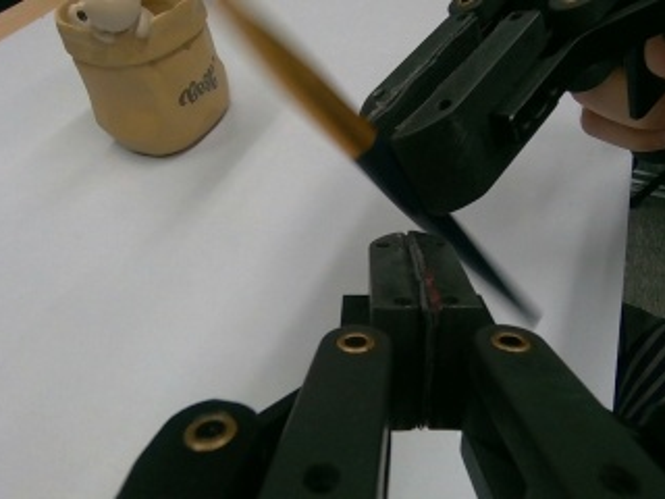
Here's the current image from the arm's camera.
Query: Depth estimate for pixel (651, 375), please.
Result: The depth is 28.5 centimetres.
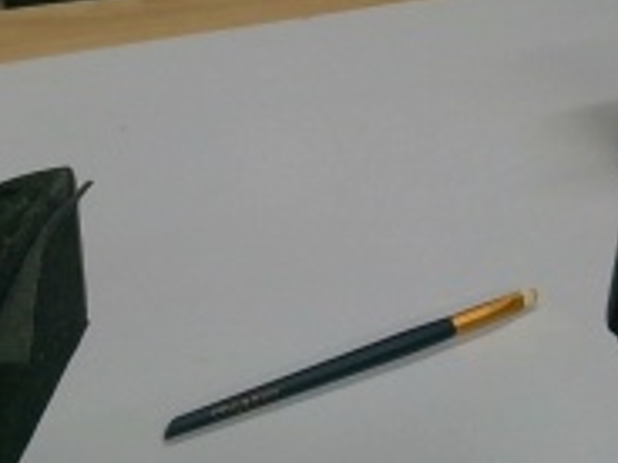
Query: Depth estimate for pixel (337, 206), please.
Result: The depth is 32.0 centimetres.
